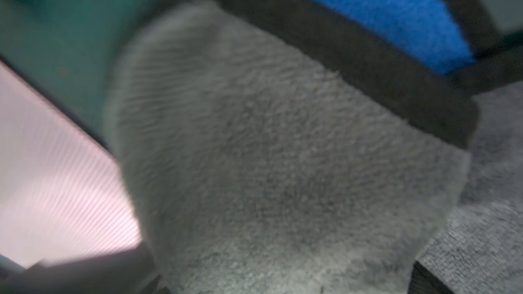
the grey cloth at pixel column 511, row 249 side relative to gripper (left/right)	Right.
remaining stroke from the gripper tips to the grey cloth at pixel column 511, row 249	2 cm.
